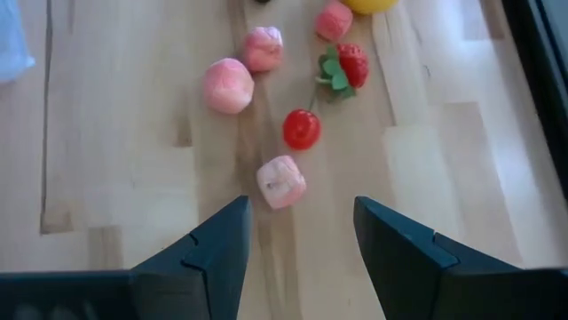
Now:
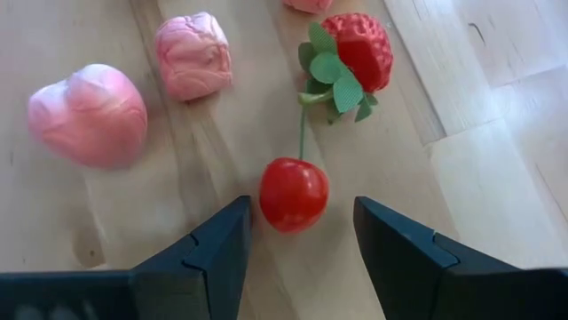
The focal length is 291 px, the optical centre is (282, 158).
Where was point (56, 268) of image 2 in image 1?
[166, 143]
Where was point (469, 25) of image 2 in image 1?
[423, 66]
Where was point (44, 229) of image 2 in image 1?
[163, 122]
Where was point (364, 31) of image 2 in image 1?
[354, 53]
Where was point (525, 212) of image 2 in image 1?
[434, 178]
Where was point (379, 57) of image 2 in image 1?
[360, 67]
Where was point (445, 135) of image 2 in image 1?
[395, 125]
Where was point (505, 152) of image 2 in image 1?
[429, 142]
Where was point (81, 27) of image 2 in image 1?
[201, 21]
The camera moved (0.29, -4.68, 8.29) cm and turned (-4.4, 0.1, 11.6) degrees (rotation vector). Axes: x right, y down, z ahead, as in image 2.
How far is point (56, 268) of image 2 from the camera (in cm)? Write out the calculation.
Match in image 1: (166, 143)
Lens distortion: small
With the camera's turn undone = (166, 143) rotated by (4.4, -0.1, -11.6) degrees = (162, 144)
Disparity in y = 144 - 268 = -124 px
Pixels from centre = 144 - 158 = -14 px
Depth = (focal length * move down - pixels from centre * move ahead) / disparity = (291 * (-4.68) - (-14) * 8.29) / (-124) = (-1361.88 - (-116.06)) / (-124) = -1245.82 / (-124) = 10.0 cm
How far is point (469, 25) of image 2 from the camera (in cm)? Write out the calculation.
Match in image 1: (423, 66)
Lens distortion: small
With the camera's turn undone = (423, 66) rotated by (4.4, -0.1, -11.6) degrees = (403, 13)
Disparity in x = 403 - 469 = -66 px
Pixels from centre = 403 - 282 = 121 px
Depth = (focal length * move right - pixels from centre * move ahead) / disparity = (291 * 0.29 - 121 * 8.29) / (-66) = (84.39 - 1003.09) / (-66) = -918.7 / (-66) = 13.9 cm
